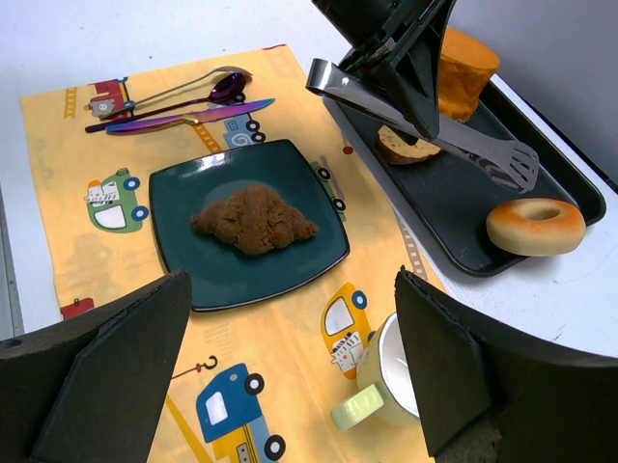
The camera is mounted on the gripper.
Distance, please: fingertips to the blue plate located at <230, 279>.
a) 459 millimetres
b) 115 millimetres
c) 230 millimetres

c) 230 millimetres

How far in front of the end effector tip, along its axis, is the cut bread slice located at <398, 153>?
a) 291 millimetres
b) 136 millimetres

a) 291 millimetres

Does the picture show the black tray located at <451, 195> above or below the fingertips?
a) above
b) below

a) above

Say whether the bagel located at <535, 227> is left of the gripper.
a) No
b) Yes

a) No

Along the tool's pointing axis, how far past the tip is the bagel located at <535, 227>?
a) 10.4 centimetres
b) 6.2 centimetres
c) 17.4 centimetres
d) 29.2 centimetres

c) 17.4 centimetres

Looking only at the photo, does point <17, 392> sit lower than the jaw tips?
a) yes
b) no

a) yes

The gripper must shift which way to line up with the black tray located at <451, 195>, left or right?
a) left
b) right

b) right

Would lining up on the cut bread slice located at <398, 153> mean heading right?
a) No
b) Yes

b) Yes

